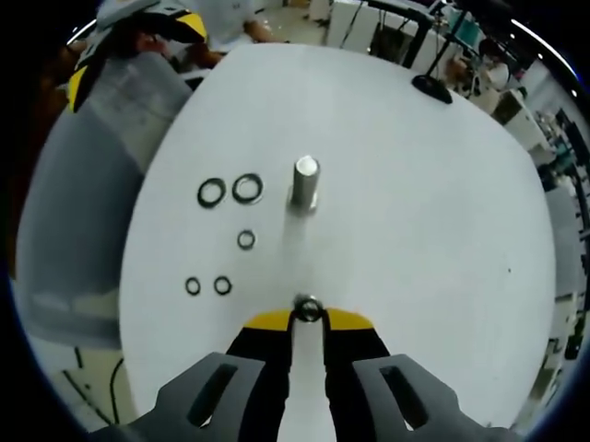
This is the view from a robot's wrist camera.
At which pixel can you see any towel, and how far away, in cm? not in the image
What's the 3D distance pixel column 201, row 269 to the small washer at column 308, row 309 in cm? 11.3
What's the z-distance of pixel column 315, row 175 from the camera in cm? 13.2
